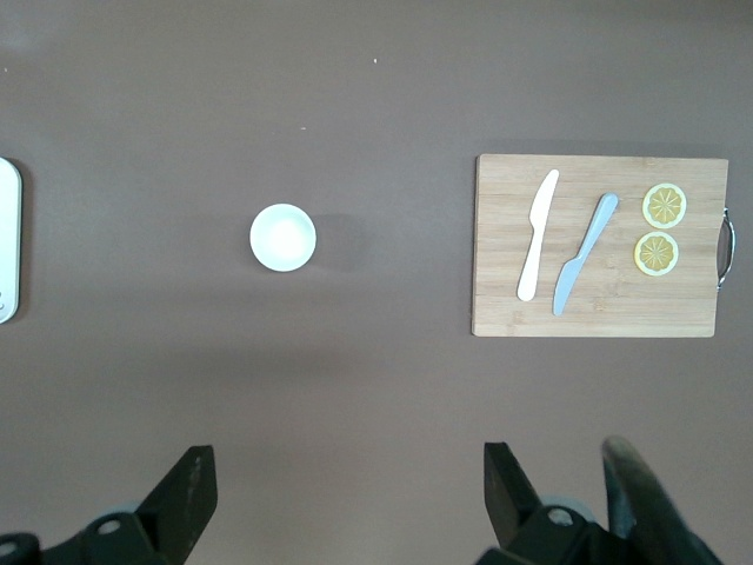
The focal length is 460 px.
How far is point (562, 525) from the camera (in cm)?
10.0
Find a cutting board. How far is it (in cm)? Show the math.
Position in the image: (615, 300)
Endpoints: (474, 244), (716, 249)
Apparent size = sqrt((716 - 474)^2 + (249 - 244)^2) = 242 px
Actual size ≈ 32.6 cm
Distance = focal length * actual size / apparent size = 460 * 32.6 / 242 = 62.0 cm
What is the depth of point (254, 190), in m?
0.593
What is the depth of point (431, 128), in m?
0.589
